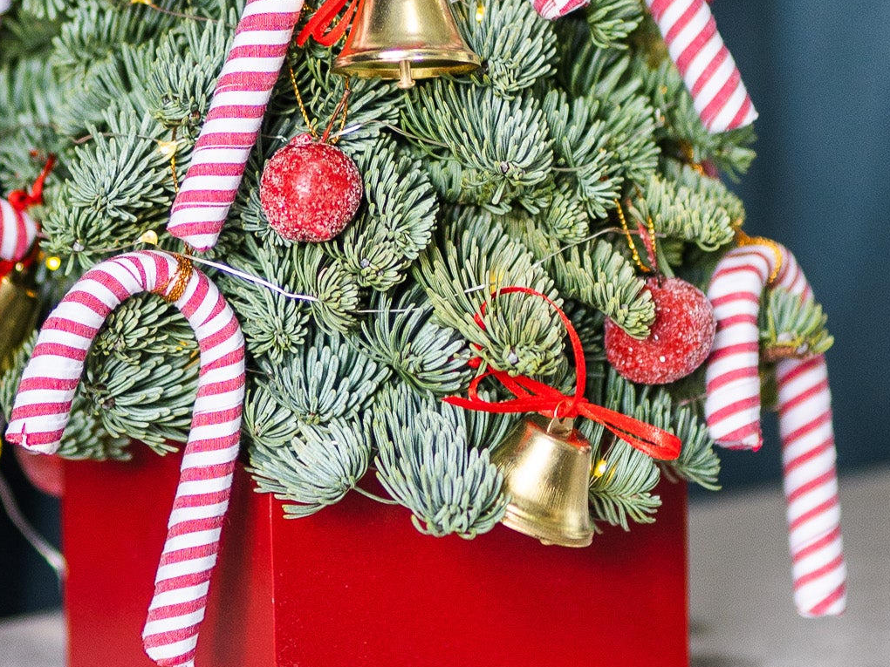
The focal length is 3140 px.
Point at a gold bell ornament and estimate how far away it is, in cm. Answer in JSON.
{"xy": [553, 440], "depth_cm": 99.9}
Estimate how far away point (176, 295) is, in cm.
100.3
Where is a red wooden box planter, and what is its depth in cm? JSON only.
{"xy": [374, 641], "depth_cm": 102.1}
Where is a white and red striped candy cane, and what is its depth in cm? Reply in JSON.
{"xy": [259, 11], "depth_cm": 99.4}
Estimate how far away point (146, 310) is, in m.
1.015
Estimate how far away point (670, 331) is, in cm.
101.9
